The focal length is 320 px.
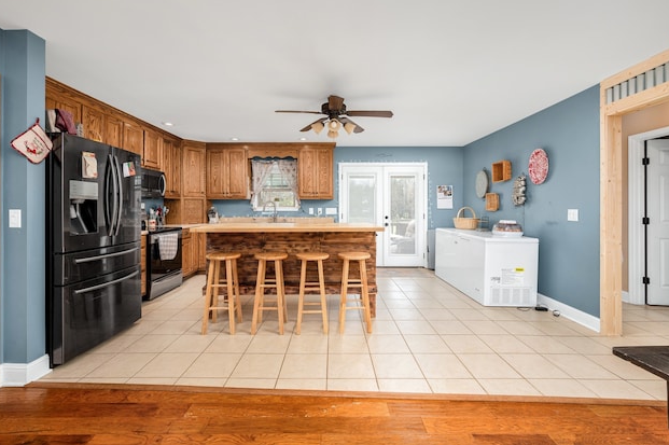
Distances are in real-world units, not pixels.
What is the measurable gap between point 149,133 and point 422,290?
4520 millimetres

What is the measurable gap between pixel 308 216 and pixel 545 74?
13.9ft

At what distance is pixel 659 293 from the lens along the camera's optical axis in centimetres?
399

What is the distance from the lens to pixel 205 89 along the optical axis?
3314mm

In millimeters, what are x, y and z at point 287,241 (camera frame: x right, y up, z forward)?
(-512, -210, 3484)

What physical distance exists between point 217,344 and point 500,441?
7.27 feet

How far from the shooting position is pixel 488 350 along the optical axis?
2672 mm

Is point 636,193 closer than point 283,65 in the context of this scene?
No

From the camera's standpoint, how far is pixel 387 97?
3.51m

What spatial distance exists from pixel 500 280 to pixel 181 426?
11.7 feet

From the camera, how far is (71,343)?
2.39 meters

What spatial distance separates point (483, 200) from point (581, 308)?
250 centimetres

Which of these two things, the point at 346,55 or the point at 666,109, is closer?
the point at 346,55

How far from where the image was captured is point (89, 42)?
7.82ft

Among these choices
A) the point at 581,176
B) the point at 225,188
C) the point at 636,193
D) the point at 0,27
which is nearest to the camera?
the point at 0,27

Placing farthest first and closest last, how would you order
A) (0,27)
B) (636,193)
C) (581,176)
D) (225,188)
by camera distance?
1. (225,188)
2. (636,193)
3. (581,176)
4. (0,27)

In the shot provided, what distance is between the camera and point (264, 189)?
20.0ft

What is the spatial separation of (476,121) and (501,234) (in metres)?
1.63

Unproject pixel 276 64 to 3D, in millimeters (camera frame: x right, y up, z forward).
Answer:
(-489, 1330, 2717)

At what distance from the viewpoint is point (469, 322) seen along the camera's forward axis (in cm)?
333

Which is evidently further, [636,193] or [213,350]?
[636,193]

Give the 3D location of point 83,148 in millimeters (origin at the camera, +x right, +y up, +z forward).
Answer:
(-1926, 570, 2481)

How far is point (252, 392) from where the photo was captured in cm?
207
